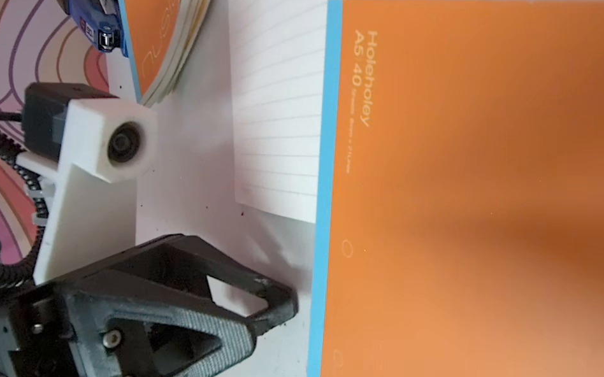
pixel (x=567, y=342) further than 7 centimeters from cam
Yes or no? Yes
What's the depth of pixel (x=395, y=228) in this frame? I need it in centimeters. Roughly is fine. Close to 14 centimeters.
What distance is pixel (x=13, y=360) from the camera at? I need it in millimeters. The depth is 221 millimeters.
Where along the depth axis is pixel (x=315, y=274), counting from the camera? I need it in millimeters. Around 197 millimeters.
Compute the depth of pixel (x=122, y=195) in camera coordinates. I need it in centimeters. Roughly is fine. Looks like 25 centimeters.
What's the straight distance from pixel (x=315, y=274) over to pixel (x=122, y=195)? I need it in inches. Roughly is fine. Somewhere around 5 inches.
